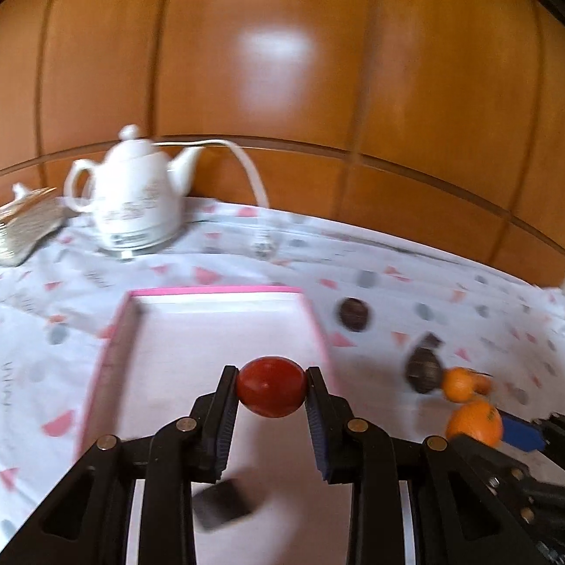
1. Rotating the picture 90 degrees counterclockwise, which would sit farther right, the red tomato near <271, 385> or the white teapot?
the red tomato
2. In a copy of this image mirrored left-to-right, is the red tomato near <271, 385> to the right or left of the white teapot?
left
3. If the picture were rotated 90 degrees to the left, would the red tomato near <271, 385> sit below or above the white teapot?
above
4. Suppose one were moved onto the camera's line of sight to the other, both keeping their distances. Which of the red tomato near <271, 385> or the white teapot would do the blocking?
the red tomato
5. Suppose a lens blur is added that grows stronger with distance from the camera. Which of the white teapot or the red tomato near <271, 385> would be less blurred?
the red tomato
